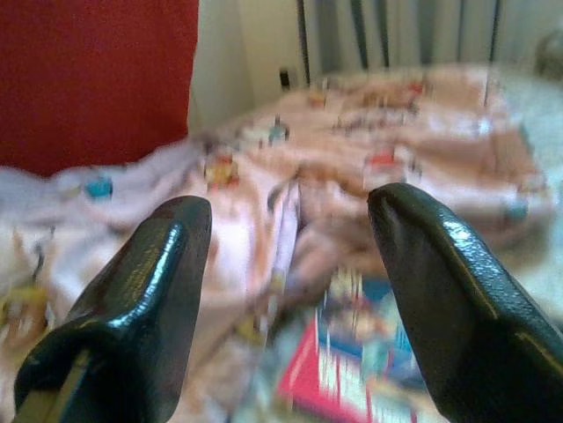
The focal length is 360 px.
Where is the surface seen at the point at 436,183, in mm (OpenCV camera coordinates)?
(226, -37, 506)

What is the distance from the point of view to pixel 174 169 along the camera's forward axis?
640mm

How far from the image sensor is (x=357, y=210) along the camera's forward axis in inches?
15.20

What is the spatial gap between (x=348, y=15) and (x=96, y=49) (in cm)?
96.9

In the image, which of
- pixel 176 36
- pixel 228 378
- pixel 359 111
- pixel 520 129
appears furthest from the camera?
pixel 359 111

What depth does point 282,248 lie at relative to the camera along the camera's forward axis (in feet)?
1.120

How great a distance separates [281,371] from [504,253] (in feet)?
0.905

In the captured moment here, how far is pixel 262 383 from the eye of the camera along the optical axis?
283 millimetres

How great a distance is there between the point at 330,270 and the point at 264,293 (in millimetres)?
90

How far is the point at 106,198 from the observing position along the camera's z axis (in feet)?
1.574

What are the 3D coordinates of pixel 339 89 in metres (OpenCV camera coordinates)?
(0.171, -0.346, 1.010)

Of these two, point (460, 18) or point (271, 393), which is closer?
point (271, 393)

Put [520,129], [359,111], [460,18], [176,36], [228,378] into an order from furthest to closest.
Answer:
[460,18], [359,111], [176,36], [520,129], [228,378]

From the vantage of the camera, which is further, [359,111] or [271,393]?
[359,111]

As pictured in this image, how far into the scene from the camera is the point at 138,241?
0.068m

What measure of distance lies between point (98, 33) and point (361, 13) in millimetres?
974

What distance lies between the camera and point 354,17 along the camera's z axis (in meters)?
1.229

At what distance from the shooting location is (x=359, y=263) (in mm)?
368

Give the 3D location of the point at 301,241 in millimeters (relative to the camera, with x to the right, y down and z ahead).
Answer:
(22, 33, 369)

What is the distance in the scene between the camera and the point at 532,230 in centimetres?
39.8

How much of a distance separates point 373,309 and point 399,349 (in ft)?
0.154

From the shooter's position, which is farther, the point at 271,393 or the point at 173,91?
the point at 173,91

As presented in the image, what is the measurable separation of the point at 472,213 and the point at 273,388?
10.56 inches
